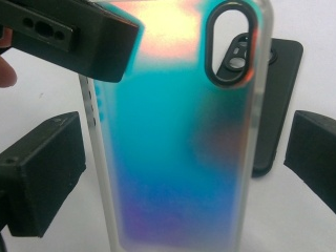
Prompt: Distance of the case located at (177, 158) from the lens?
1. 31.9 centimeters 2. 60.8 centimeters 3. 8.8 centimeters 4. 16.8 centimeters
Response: 3.

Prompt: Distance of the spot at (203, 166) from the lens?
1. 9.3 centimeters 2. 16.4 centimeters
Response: 1.

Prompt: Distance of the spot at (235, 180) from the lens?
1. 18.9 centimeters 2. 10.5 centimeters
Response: 2.

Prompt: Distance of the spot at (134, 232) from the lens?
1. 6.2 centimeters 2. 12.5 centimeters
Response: 2.

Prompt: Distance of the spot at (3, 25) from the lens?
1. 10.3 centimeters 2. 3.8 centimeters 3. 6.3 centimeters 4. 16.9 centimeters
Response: 3.

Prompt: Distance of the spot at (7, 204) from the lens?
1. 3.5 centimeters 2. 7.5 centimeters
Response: 2.

